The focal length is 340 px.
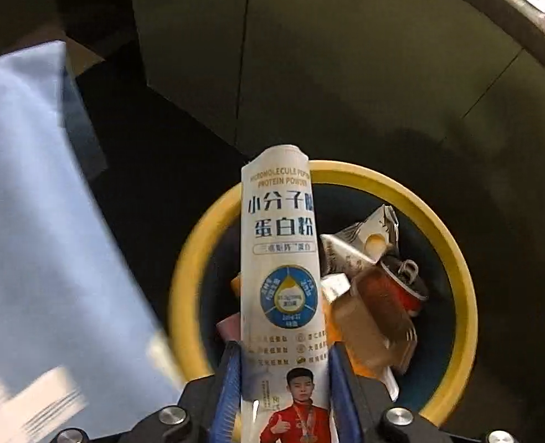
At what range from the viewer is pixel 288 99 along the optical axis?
26.14 inches

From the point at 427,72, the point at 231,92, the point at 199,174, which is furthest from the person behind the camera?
the point at 199,174

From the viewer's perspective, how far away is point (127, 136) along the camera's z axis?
38.66 inches

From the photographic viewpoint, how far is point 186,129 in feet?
3.309

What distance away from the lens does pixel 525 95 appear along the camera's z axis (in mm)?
324

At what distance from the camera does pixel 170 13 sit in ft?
2.214

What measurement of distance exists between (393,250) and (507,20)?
0.309 m

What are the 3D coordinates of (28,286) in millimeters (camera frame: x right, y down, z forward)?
(-138, 31, 154)

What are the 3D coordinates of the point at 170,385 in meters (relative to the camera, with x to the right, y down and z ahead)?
(-0.054, 0.084, 0.157)

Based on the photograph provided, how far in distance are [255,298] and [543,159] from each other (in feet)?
1.529

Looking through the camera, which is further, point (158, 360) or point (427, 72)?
point (427, 72)

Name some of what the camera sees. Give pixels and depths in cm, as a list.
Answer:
- tall white-and-blue printed sachet (282,294): 11.7 cm

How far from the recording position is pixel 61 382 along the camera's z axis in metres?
0.137

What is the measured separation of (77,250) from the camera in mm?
170

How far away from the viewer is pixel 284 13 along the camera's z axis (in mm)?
498

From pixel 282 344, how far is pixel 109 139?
41.46 inches

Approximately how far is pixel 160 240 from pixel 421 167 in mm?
648

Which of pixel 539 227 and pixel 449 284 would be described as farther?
pixel 539 227
